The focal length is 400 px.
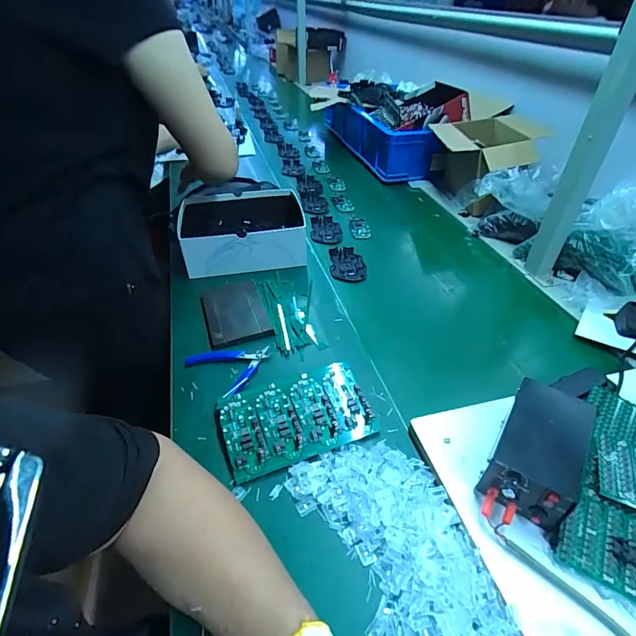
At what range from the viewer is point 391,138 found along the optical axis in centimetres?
110.3

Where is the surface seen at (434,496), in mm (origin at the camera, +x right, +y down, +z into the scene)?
(130, 198, 447)

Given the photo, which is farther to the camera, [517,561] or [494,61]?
[494,61]

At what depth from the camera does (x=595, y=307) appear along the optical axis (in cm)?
73.4

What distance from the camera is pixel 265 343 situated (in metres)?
0.628

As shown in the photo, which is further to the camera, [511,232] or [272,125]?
[272,125]

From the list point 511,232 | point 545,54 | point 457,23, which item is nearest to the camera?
point 511,232

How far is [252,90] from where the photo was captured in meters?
1.841

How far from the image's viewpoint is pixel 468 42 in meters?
1.802

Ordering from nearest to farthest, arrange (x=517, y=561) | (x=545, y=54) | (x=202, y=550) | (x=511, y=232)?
(x=202, y=550)
(x=517, y=561)
(x=511, y=232)
(x=545, y=54)

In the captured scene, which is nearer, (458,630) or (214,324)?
(458,630)

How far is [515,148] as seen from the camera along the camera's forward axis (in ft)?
3.113

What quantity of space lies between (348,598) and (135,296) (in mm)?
493

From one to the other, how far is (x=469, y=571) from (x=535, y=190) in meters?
0.838

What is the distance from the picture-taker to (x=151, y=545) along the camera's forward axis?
0.345 metres

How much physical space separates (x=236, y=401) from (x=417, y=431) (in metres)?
0.235

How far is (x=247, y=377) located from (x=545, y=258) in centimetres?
63.8

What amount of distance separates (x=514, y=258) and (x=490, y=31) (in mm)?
1462

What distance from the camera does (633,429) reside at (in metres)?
0.495

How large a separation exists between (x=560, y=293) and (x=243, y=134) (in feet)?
3.426

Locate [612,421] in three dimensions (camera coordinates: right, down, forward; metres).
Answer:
(0.366, 0.129, 0.500)

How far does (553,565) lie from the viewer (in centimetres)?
39.5

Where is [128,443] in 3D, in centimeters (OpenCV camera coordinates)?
(-16.9, 11.2, 35.9)
